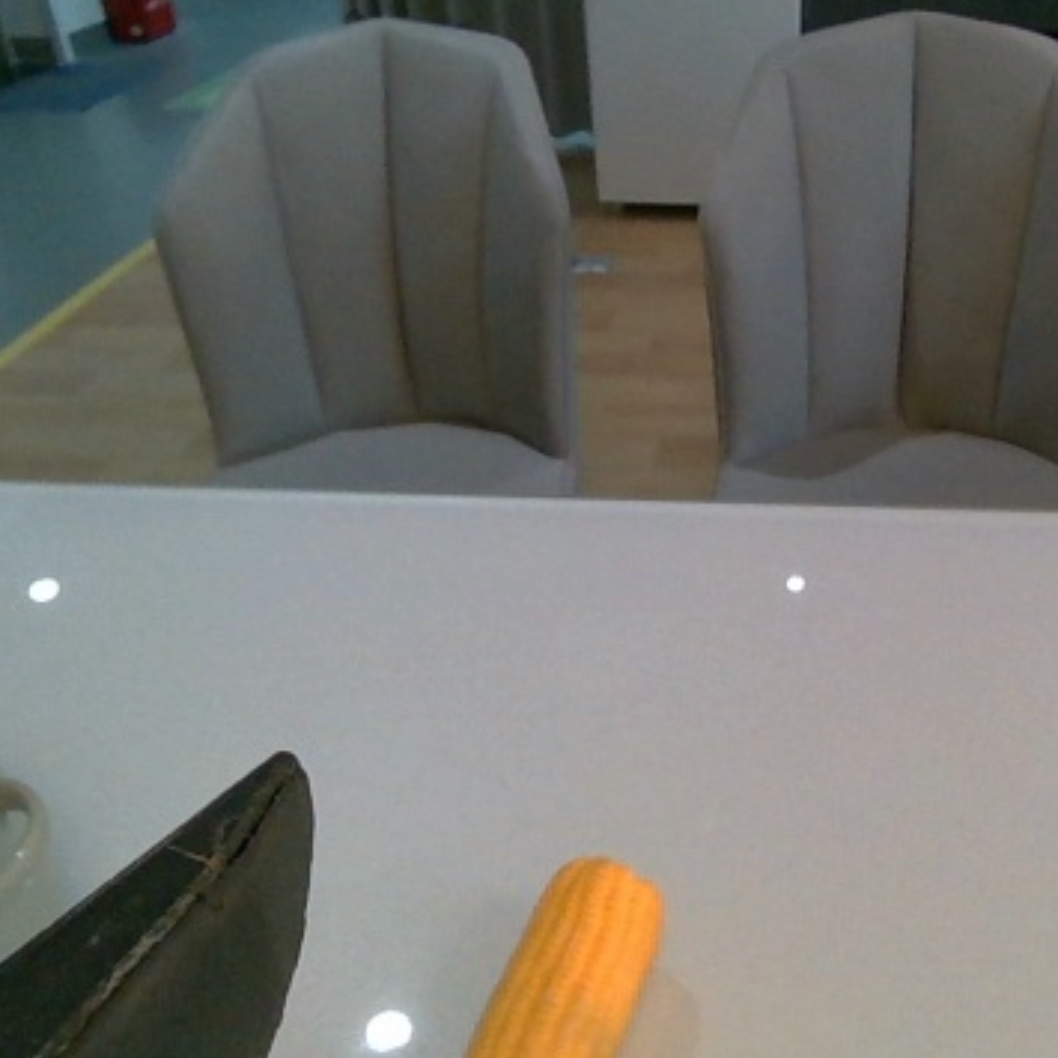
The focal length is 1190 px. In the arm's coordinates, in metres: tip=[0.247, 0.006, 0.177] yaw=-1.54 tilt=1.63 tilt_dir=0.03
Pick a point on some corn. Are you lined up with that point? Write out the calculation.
Corn: at (543, 1044)
Where the gripper would land if it went straight down: below the image
Error right in the image: about -0.072 m
Error up in the image: about 0.208 m
Image right, in the arm's axes = (cos(yaw), sin(yaw)) = (cos(-1.54), sin(-1.54)) = (0.031, -1.000)
Image up, in the arm's axes = (-sin(yaw), cos(yaw)) = (1.000, 0.031)
Move = error right * image right + error up * image up = -0.072 * (0.031, -1.000) + 0.208 * (1.000, 0.031) = (0.206, 0.078) m
Target = tip + move = (0.247, 0.006) + (0.206, 0.078) = (0.453, 0.084) m
Distance to move = sqrt(0.206^2 + 0.078^2) = 0.220 m
Lined up (within 0.02 m)? 0.220 >= 0.02, so no
